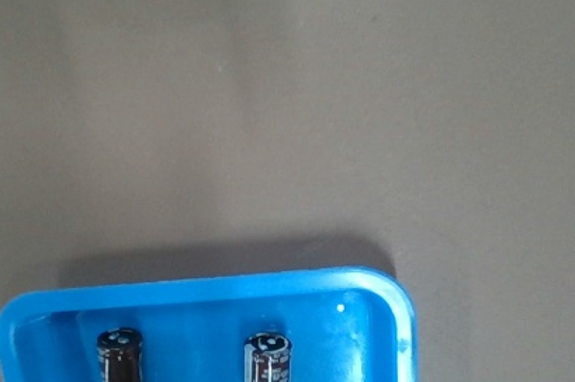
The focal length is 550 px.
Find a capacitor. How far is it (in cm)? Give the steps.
Pixel: (118, 344)
Opposite edges: (101, 379), (141, 377)
Size in pixels = sqrt((141 - 101)^2 + (379 - 377)^2) = 40 px
Physical size: about 2.5 cm
Depth = focal length * physical size / size in pixels = 550 * 2.5 / 40 = 34.4 cm
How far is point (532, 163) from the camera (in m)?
0.318
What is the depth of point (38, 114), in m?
0.335
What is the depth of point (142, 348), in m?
0.374
